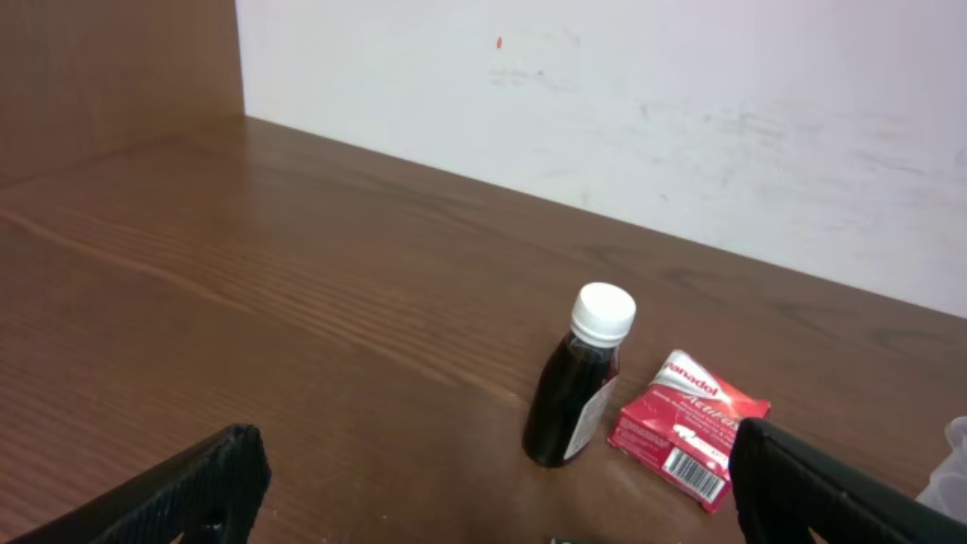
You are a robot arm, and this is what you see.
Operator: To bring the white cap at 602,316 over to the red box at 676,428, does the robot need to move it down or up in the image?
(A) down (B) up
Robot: (A)
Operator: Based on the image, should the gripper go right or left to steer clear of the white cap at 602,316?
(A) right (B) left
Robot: (B)
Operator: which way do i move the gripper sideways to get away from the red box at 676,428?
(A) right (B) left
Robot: (B)
